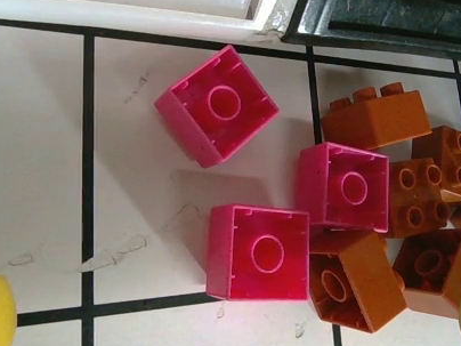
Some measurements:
1. Is the gripper's aim off the hot pink lego at (x=341, y=183) by no more than 3 cm? Answer yes or no.
No
2. What's the distance to the hot pink lego at (x=341, y=183) from the camera position, in centimetres? Digits only.
17.6
